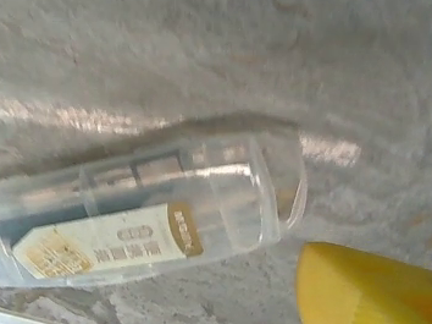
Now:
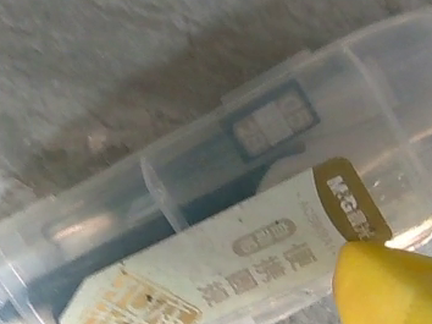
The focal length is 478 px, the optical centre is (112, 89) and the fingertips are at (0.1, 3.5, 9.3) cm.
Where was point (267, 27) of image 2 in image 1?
[118, 58]
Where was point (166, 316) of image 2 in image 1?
[73, 261]
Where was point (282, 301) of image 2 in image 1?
[138, 270]
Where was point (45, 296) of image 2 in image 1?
[8, 232]
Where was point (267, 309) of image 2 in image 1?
[129, 272]
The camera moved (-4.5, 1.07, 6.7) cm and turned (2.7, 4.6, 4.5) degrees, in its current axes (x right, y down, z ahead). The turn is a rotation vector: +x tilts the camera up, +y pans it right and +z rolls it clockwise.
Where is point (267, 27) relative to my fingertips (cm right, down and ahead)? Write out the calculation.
Same point in image 1: (118, 58)
Lens distortion: small
Without the rotation = (118, 58) rotated by (-2.7, -4.6, -4.5) degrees = (78, 82)
Shift in x = 78 - 267 = -189 px
Pixels from centre = 78 - 112 = -34 px
Depth = (focal length × move right - pixels from centre × move ahead) / shift = (478 × (-4.5) - (-34) × 6.7) / (-189) = (-2151 - (-227.8)) / (-189) = -1923.2 / (-189) = 10.2 cm
Right of the camera = (x - centre x) × depth / focal length = (267 - 112) × 10.2 / 478 = 3.3 cm
Down from the camera = (y - centre y) × depth / focal length = (27 - 89) × 10.2 / 478 = -1.3 cm
Offset = (right, down, depth) - fingertips = (3.3, -1.3, 10.2) - (0.1, 3.5, 9.3) = (3.2, -4.8, 0.9) cm
Between the fingers? no
